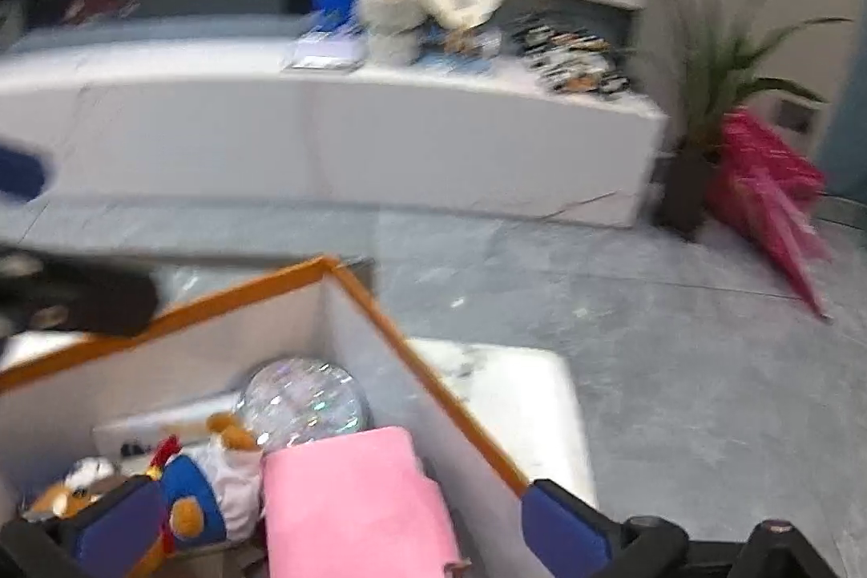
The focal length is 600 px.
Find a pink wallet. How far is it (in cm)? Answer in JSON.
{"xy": [355, 523], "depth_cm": 24.1}
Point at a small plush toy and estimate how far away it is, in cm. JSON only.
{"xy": [203, 491], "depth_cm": 25.2}
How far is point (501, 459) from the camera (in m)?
0.237
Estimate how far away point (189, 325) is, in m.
0.306
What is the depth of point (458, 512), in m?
0.266
